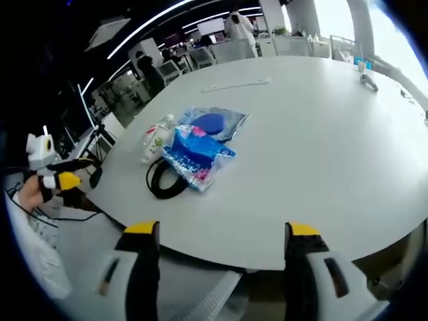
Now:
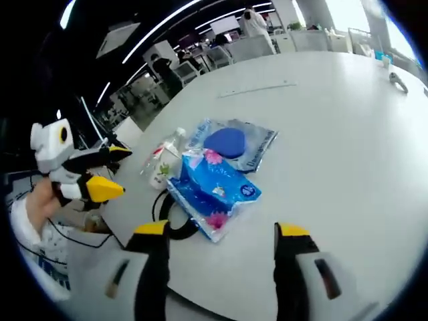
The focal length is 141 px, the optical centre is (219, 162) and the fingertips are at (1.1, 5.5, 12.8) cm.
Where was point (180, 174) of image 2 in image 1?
[172, 143]
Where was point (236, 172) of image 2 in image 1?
[217, 142]
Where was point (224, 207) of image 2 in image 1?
[208, 161]
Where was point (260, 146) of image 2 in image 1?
[234, 124]
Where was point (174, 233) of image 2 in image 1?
[165, 192]
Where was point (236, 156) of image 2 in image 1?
[216, 132]
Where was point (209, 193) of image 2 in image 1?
[197, 152]
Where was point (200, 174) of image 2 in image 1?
[189, 142]
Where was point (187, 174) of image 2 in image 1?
[179, 142]
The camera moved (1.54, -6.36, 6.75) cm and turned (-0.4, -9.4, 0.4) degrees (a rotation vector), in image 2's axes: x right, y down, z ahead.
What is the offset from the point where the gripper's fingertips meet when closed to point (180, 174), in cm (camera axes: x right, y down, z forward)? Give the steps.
Match in image 1: (172, 143)
Lens distortion: small
Corrected for the turn = (172, 143) rotated by (0.4, 9.4, -0.4) degrees = (196, 143)
Shift in y = 143 - 174 = -31 px
Pixels from centre = 143 - 162 = -19 px
Depth = (focal length * move down - pixels from centre * move ahead) / shift = (141 * (-6.36) - (-19) * 6.75) / (-31) = (-896.76 - (-128.25)) / (-31) = -768.51 / (-31) = 24.8 cm
Right of the camera: about -7.2 cm
Down from the camera: about 2.1 cm
From the fingertips = (right, down, depth) - fingertips = (-7.2, 2.1, 24.8) - (1.1, 5.5, 12.8) = (-8.3, -3.4, 12.0) cm
Between the fingers? no
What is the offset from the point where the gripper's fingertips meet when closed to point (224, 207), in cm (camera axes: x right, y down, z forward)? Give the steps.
Match in image 1: (208, 161)
Lens distortion: small
Corrected for the turn = (208, 161) rotated by (0.4, 9.4, -0.4) degrees = (231, 160)
Shift in y = 160 - 207 = -47 px
Pixels from centre = 160 - 162 = -2 px
Depth = (focal length * move down - pixels from centre * move ahead) / shift = (141 * (-6.36) - (-2) * 6.75) / (-47) = (-896.76 - (-13.5)) / (-47) = -883.26 / (-47) = 18.8 cm
Right of the camera: about 0.6 cm
Down from the camera: about 6.3 cm
From the fingertips = (right, down, depth) - fingertips = (0.6, 6.3, 18.8) - (1.1, 5.5, 12.8) = (-0.5, 0.8, 6.0) cm
Between the fingers? no
